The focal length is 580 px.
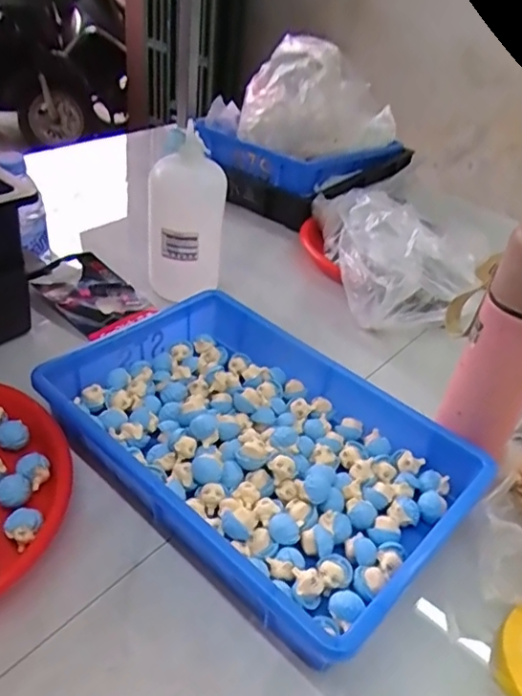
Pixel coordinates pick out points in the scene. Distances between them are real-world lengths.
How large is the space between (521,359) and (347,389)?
0.17 meters

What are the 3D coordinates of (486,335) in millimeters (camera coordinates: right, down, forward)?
(187, -11, 484)

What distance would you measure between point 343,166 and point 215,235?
37.2cm

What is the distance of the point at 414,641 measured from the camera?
1.471 feet

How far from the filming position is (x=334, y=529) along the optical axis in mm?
483

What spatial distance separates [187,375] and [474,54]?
173.9cm

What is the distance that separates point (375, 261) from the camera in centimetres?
75.7

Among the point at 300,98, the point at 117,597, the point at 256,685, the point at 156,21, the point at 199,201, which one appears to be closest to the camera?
the point at 256,685

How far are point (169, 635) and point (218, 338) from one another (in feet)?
1.13

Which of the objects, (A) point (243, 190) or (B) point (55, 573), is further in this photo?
(A) point (243, 190)

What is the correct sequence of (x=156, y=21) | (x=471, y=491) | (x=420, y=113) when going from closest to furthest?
(x=471, y=491) → (x=420, y=113) → (x=156, y=21)

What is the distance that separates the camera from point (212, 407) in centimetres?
58.1

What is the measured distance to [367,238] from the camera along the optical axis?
751mm

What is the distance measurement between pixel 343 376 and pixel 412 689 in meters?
0.28

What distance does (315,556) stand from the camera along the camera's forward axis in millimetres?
470

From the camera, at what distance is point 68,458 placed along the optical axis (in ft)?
1.69

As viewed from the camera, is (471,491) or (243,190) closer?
(471,491)

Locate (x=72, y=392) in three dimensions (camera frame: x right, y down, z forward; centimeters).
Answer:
(-18.7, 4.4, 57.3)

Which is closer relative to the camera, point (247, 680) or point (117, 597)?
point (247, 680)

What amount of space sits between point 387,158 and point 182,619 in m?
0.90

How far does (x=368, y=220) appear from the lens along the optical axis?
73.1 centimetres

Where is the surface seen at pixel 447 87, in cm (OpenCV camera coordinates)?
(61.8, -86.2, 193.6)

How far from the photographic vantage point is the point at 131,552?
1.534 feet
